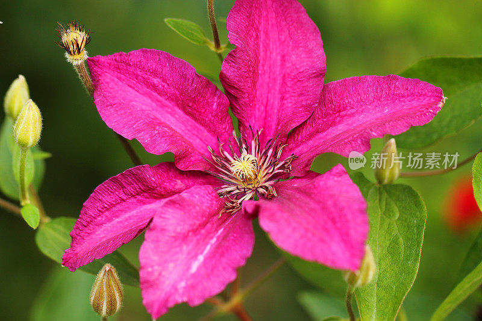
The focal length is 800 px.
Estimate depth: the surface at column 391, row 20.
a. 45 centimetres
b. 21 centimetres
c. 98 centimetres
a
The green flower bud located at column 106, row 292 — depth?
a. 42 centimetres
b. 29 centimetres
b
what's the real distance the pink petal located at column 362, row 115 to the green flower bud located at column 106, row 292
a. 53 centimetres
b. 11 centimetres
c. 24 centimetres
b
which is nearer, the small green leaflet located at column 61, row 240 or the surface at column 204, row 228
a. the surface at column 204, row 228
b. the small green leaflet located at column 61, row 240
a
